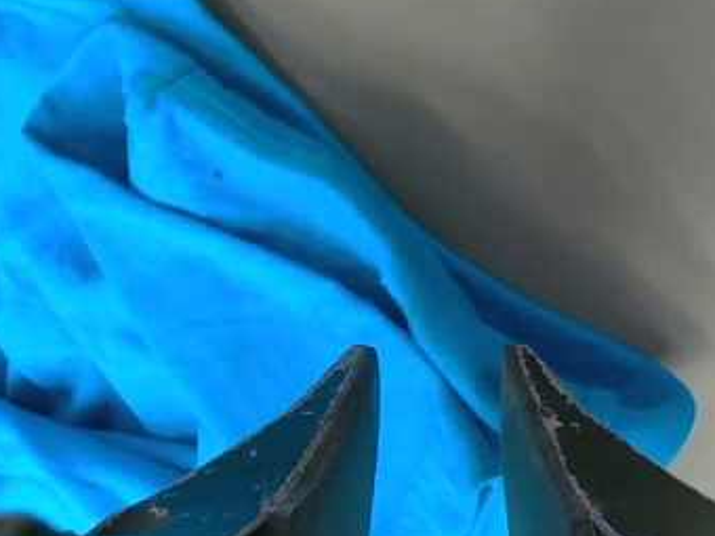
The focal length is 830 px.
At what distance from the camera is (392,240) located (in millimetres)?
164

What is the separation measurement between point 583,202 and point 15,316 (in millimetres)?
174

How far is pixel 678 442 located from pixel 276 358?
0.09 meters

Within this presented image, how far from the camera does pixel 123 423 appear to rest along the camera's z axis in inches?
10.22

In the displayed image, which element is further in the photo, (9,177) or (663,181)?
(9,177)

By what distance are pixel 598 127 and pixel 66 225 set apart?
5.70 inches

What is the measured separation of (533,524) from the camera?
0.309 ft

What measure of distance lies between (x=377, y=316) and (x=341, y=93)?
4.9 cm

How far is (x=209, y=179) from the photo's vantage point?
0.17 meters

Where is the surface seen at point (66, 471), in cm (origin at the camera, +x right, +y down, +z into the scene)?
(-8.5, 6.0, 25.6)

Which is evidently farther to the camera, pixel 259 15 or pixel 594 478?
pixel 259 15

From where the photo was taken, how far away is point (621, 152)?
0.509 feet

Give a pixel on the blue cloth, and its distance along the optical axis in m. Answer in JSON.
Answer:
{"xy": [38, 223], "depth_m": 0.234}

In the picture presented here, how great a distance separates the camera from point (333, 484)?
0.09 metres

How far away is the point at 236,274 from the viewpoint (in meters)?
0.18

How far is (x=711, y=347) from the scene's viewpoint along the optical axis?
164 mm

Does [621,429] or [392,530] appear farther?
[392,530]

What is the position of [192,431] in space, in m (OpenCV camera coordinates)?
(-0.047, 0.047, 0.245)
